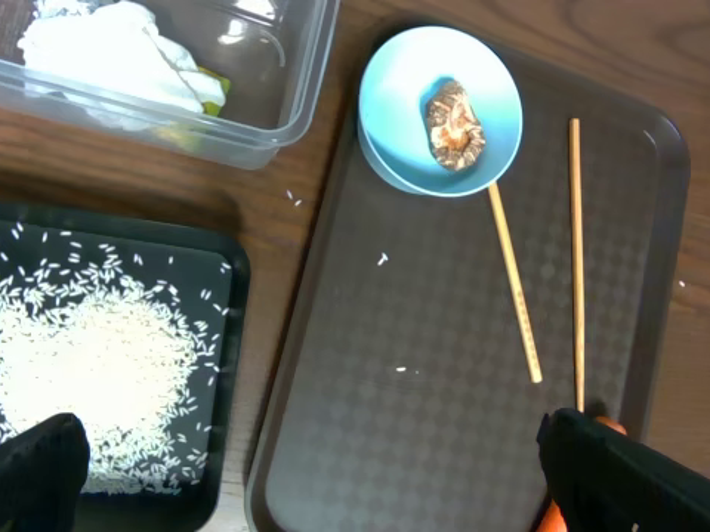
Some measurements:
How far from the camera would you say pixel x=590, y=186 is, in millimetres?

approx. 421 mm

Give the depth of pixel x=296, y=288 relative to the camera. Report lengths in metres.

approx. 0.348 m

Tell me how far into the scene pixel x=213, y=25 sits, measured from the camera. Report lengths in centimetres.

approx. 34.3 cm

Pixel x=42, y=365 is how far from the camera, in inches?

approx. 11.5 in

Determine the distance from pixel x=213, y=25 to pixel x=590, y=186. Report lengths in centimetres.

approx. 33.0 cm

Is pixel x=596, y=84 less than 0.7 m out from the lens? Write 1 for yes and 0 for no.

1

